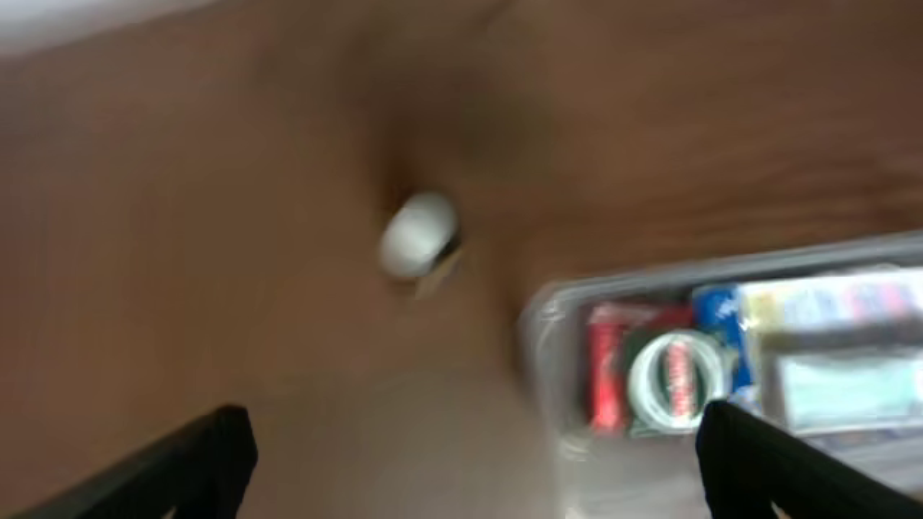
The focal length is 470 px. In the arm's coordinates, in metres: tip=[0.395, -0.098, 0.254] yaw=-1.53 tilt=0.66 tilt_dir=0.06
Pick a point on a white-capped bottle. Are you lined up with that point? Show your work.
White-capped bottle: pixel (418, 235)
Spot straight below the gripper: (466, 377)
Error right in the image: about -0.026 m
Error up in the image: about 0.079 m
Image right, in the arm's axes = (cos(yaw), sin(yaw)) = (cos(-1.53), sin(-1.53)) = (0.041, -0.999)
Image up, in the arm's axes = (-sin(yaw), cos(yaw)) = (0.999, 0.041)
Move = error right * image right + error up * image up = -0.026 * (0.041, -0.999) + 0.079 * (0.999, 0.041) = (0.078, 0.029) m
Target = tip + move = (0.395, -0.098) + (0.078, 0.029) = (0.473, -0.069) m
Length of the move = sqrt(0.078^2 + 0.029^2) = 0.083 m
Lined up (within 0.02 m)? 0.083 >= 0.02, so no
